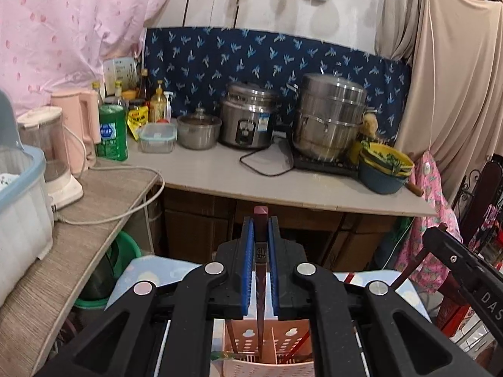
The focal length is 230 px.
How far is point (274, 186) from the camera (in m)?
0.761
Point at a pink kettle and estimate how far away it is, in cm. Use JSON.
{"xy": [78, 129], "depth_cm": 50.1}
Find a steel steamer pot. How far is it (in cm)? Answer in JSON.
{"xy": [331, 121], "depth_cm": 82.1}
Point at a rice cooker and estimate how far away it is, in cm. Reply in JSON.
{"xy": [249, 121], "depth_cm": 91.5}
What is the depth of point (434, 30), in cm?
81.3
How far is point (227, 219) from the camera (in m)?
0.872
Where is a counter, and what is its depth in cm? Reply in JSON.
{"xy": [297, 186], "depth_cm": 78.8}
